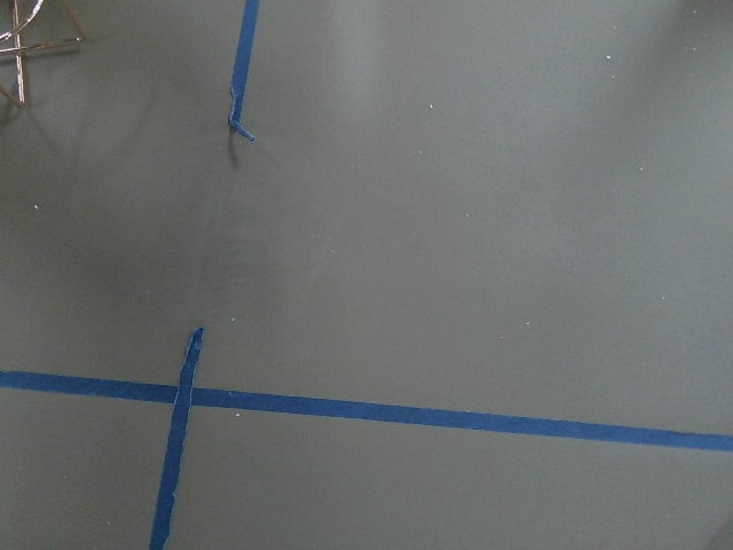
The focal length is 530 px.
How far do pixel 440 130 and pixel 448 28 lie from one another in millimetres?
85

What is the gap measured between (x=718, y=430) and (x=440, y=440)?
0.585 feet

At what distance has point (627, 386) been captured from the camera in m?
0.33

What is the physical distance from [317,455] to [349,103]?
0.23 meters

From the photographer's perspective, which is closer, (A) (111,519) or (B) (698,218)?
(A) (111,519)

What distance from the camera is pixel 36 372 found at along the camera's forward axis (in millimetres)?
301

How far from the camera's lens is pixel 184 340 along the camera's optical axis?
1.030 ft

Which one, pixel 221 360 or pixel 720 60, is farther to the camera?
pixel 720 60

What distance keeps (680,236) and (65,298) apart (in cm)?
39.8

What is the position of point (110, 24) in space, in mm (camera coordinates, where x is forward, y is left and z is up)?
(364, 176, 174)

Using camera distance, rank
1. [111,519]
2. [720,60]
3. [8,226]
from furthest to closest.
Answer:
[720,60] → [8,226] → [111,519]

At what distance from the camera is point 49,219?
325 millimetres

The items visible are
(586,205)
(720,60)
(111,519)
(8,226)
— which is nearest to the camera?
(111,519)

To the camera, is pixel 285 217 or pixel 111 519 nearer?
pixel 111 519

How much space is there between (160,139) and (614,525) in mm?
366

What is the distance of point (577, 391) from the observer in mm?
330

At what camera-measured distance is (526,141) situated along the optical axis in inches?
14.66

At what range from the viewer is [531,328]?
13.28 inches

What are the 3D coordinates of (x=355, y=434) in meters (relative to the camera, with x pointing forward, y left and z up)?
(0.310, 0.007, -0.091)

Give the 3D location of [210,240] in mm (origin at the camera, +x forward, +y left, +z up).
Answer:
(331, 98, 24)

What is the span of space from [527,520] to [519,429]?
51 millimetres

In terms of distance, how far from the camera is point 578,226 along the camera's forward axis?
1.179ft

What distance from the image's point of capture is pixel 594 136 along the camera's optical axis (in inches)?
14.93
